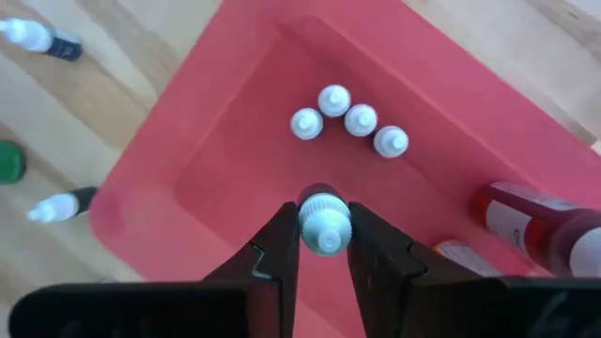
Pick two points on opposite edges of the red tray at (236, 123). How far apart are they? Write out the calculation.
Physical size ~ 30.2 cm
Edges: (134, 139), (576, 139)
Size in pixels = 576 - 134 = 442 px
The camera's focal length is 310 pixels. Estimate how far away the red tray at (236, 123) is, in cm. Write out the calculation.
Depth = focal length * physical size / size in pixels = 310 * 30.2 / 442 = 21.2 cm
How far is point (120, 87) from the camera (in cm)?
22.1
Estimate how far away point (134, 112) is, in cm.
22.2
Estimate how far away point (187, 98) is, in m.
0.217
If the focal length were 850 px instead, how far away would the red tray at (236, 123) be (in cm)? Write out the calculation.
Depth = focal length * physical size / size in pixels = 850 * 30.2 / 442 = 58.1 cm
